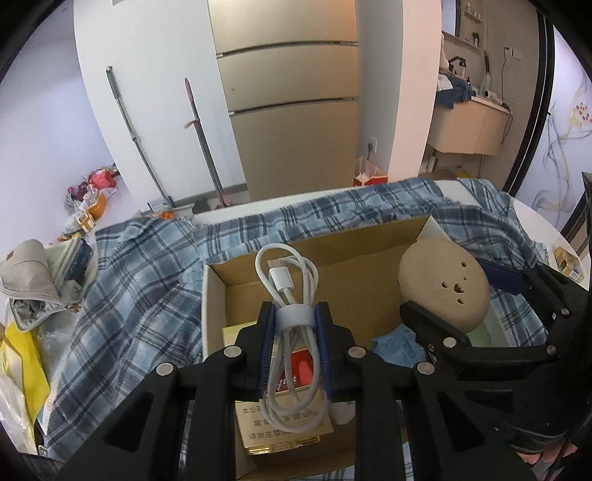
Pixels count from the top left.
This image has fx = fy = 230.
Prompt: What distance is pixel (349, 252) from the camera at? A rough figure will do. Reply in plain English.
Response: The camera is separated from pixel (349, 252) by 9 in.

Prompt: In this image, which is closer: pixel (237, 251) or pixel (209, 197)? Reply in plain English.
Response: Of pixel (237, 251) and pixel (209, 197), the one in front from the camera's view is pixel (237, 251).

Prompt: What depth does the camera see pixel (115, 134) at? A rough figure will do. Reply in plain English.
Response: From the look of it, pixel (115, 134) is 39 in from the camera.

Prompt: How far from pixel (372, 93) is pixel (268, 186)? A rough figure will do. Reply in plain English.
Response: Taking depth into account, pixel (268, 186) and pixel (372, 93) are 33 in apart.

Prompt: Pixel (325, 320) is how far from the camera? A rough figure will do. Reply in plain English.
Response: Along the camera's viewing axis, pixel (325, 320) is 4 in out.

Prompt: Where along the depth axis is pixel (372, 93), counting from the camera? A rough figure will do. Reply in plain English.
Response: From where the picture was taken, pixel (372, 93) is about 41 in away.

